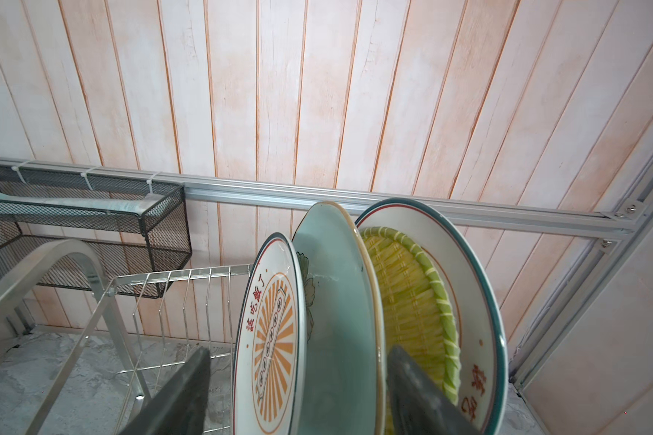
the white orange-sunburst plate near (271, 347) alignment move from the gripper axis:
Left: 0.8 inches, down: 3.7 inches.
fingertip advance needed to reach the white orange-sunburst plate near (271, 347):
3.1 inches.
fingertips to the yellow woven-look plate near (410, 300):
5.1 inches.
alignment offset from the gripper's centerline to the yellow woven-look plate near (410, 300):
Right: 3.4 inches, down: 2.0 inches.
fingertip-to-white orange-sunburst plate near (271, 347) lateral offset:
Left: 0.8 inches.
